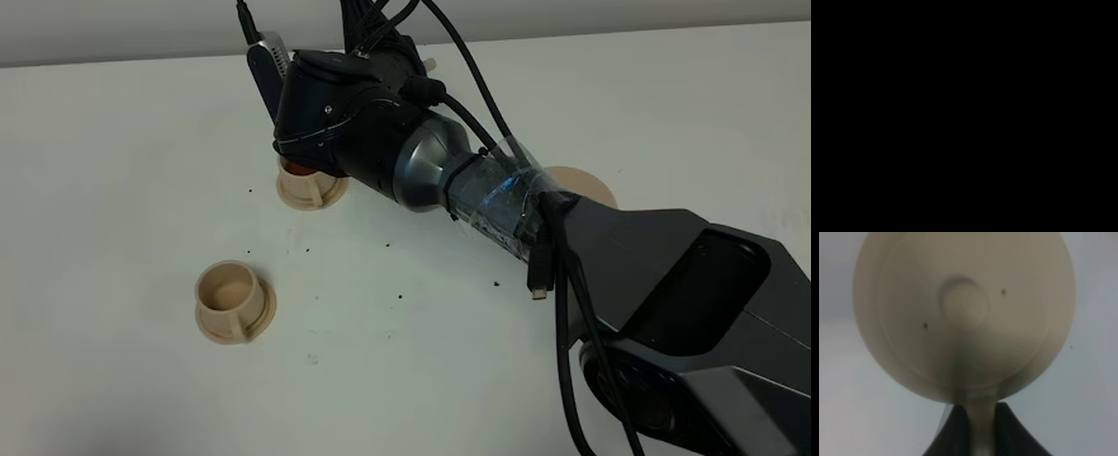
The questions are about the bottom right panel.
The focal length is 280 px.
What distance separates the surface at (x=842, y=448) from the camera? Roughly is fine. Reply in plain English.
Around 28 centimetres.
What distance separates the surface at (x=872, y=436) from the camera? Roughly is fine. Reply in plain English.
Around 29 centimetres.
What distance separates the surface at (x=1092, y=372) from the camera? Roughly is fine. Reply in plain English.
Around 29 centimetres.
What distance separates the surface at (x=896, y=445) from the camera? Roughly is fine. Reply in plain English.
Around 31 centimetres.
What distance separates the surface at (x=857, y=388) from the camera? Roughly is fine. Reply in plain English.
Around 25 centimetres.
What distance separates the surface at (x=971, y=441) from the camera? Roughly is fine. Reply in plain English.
Around 11 centimetres.
